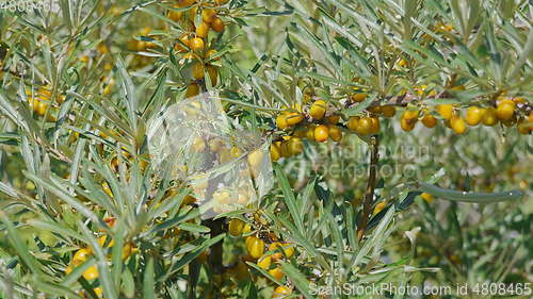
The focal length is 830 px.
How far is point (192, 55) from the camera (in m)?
0.495
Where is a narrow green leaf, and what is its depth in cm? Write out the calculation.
Pixel: (470, 195)
Edge pixels: (420, 187), (521, 197)
Size in the image = sqrt((521 - 420)^2 + (197 - 187)^2) = 101 px
Physical size: about 5.2 cm
Distance = focal length * physical size / size in the image = 830 * 5.2 / 101 = 42.7 cm
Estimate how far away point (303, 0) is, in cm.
52.2
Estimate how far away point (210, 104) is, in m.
0.486
